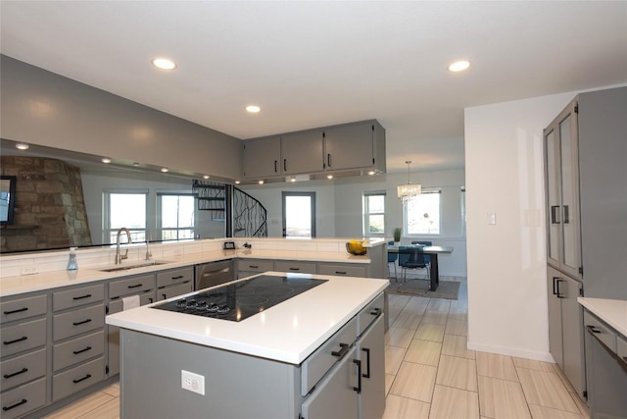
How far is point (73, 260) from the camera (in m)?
2.658
